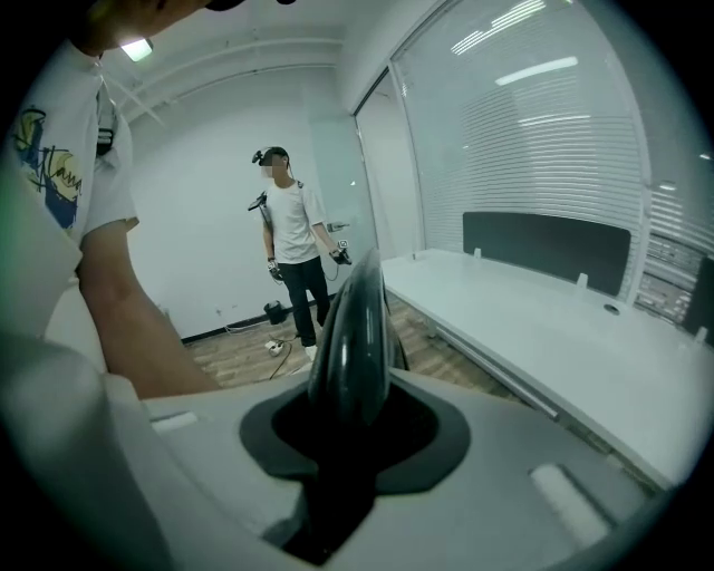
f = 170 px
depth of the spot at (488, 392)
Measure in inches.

~31.0 in.

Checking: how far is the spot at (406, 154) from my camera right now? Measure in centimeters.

~114.2 cm.

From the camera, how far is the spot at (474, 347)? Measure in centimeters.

~33.8 cm.

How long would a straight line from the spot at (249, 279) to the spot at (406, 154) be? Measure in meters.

~2.228 m.

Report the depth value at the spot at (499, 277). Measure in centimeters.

~56.3 cm.

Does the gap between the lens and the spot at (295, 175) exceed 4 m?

No.

